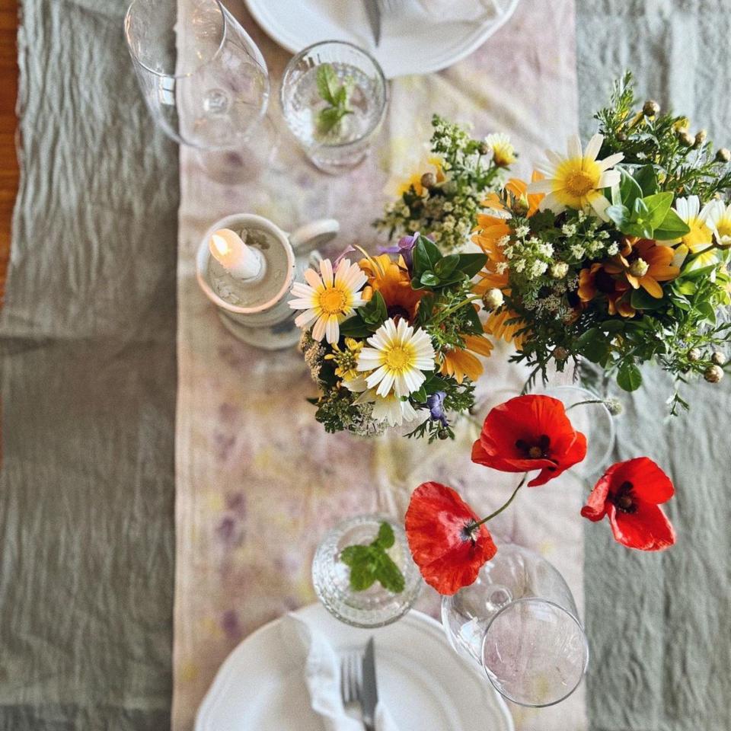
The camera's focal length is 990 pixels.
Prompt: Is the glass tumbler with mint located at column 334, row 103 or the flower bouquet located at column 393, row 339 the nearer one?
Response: the flower bouquet

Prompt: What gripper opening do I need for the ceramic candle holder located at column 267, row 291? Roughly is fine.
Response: 10 cm

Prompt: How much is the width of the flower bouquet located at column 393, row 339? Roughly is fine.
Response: 15 cm

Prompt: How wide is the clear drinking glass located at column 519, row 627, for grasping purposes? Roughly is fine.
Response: 9 cm

